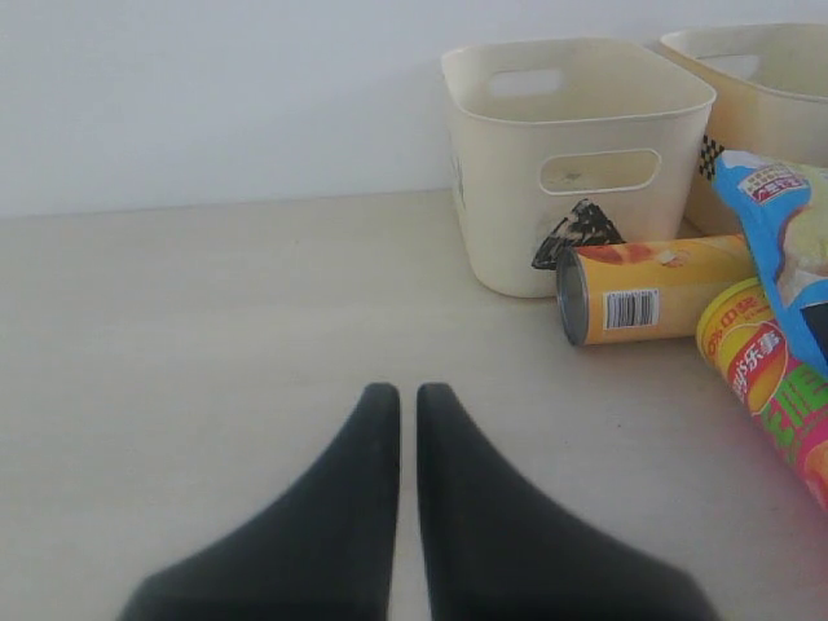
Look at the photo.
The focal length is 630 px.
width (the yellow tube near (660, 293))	2.5 inches
